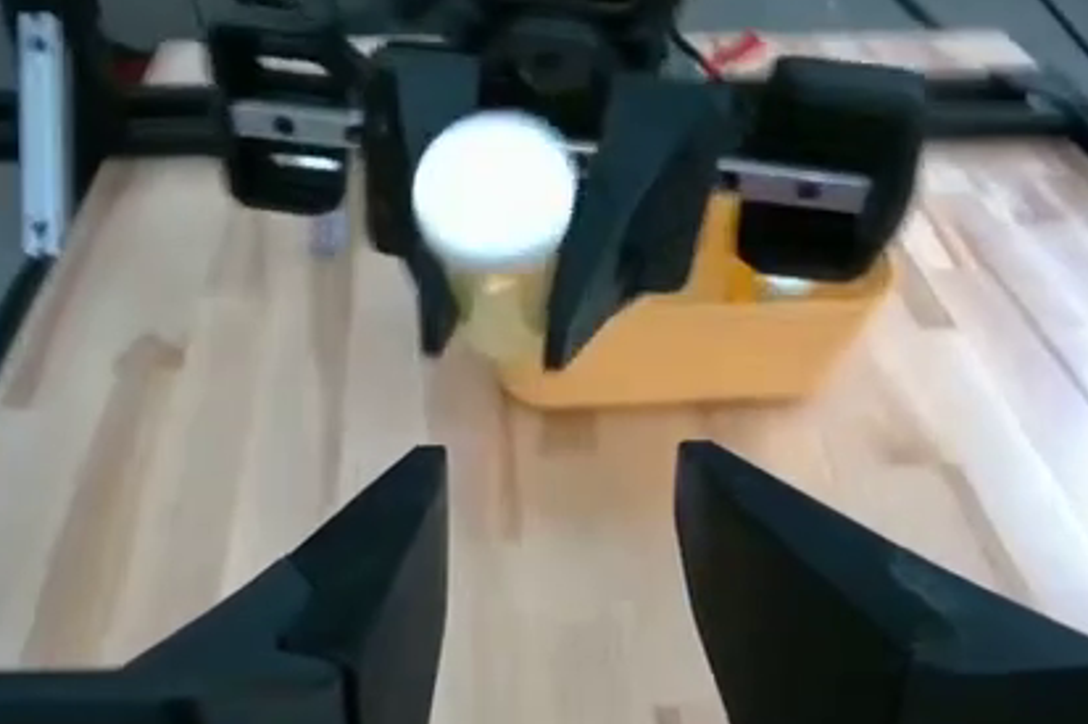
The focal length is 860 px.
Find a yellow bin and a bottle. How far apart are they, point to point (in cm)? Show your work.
Yellow bin: at (709, 343), depth ~ 39.7 cm
Bottle: at (493, 185), depth ~ 13.3 cm
Gap across the image ~ 10.1 cm
Depth gap = 39.7 - 13.3 = 26.4 cm
Total distance = sqrt(gap across the image**2 + depth gap**2) = sqrt(10.1**2 + 26.4**2) = 28.3 cm
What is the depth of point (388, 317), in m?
0.491
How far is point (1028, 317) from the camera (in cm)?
49.7
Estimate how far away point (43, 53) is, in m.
0.535
